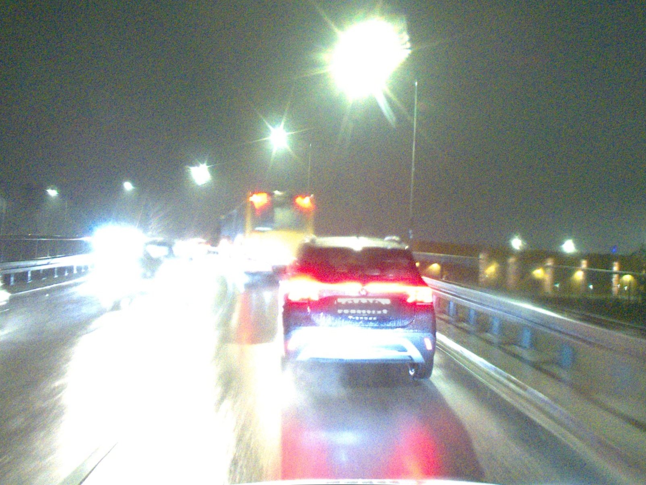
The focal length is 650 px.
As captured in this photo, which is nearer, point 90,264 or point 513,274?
point 513,274

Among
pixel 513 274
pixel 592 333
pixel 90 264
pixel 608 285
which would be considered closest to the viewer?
pixel 592 333

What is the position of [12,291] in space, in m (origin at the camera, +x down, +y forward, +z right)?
(0.72, 10.34, -4.85)

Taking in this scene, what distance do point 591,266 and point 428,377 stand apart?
737 centimetres

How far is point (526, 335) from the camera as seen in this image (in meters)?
8.91

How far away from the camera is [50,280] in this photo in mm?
20732

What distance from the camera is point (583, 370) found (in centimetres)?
740

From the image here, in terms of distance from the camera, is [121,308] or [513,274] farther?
[513,274]

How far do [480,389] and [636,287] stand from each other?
6099 millimetres

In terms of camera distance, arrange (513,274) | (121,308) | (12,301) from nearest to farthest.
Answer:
(12,301), (121,308), (513,274)

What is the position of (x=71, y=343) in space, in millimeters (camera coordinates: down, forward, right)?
(1357, 9300, -3545)

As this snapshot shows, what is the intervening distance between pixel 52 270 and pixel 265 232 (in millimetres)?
7411

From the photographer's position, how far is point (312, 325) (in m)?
6.23

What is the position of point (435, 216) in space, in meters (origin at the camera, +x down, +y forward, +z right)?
(-0.25, 6.38, 1.11)

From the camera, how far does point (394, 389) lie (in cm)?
638

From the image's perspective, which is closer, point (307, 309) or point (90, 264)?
point (307, 309)

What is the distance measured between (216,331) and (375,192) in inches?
213

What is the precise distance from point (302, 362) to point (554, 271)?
391 inches

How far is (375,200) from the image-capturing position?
648cm

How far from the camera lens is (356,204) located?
6.39 m

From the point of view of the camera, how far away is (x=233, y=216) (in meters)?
30.3

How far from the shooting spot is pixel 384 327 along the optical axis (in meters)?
6.31

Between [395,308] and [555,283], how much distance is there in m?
9.19
